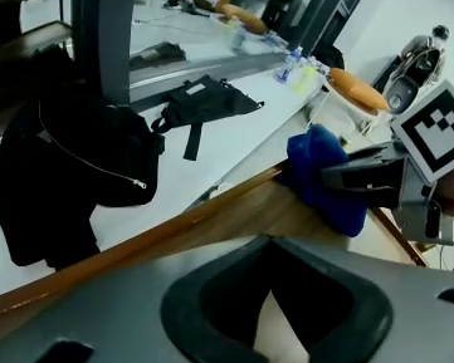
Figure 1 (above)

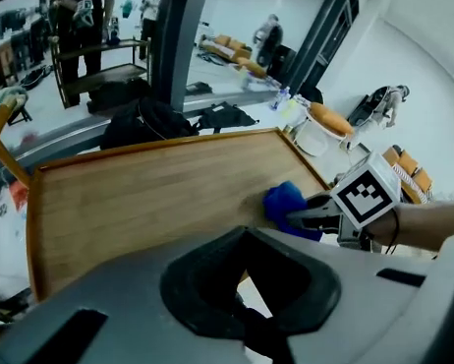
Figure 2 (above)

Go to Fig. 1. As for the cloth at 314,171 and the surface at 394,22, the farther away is the surface at 394,22.
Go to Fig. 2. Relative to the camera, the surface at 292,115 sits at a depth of 53.2 inches.
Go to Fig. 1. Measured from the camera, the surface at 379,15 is 49.3 inches away.
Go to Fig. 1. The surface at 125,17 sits 11.5 inches from the camera.
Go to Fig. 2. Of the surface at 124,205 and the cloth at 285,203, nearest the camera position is the surface at 124,205.
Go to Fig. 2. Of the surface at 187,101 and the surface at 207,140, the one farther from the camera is the surface at 187,101.
